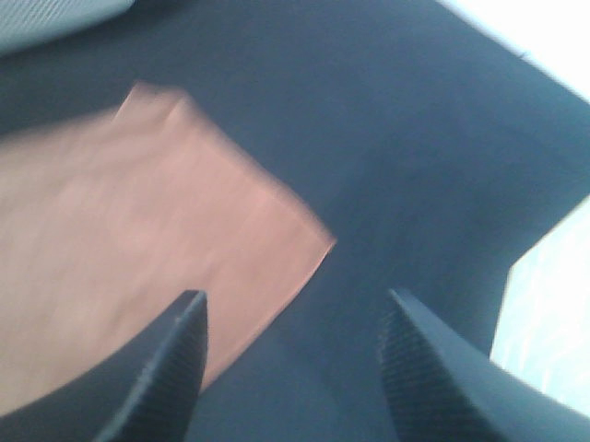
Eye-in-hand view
Q1. What's the as-the-crow-flies distance from the surface at (422, 181) to the surface at (319, 231)? Round it.
A1. About 16 centimetres, straight-line.

Q2. From this vantage point, how far off is the surface at (324, 110)? Round it.
A2. About 53 centimetres.

Q3. What is the range offset of the surface at (482, 163) behind the surface at (227, 95)? Round it.
A3. Approximately 8 centimetres.

Q4. Find the distance between the surface at (319, 231) and the camera. Round it.
A4. 43 centimetres from the camera.

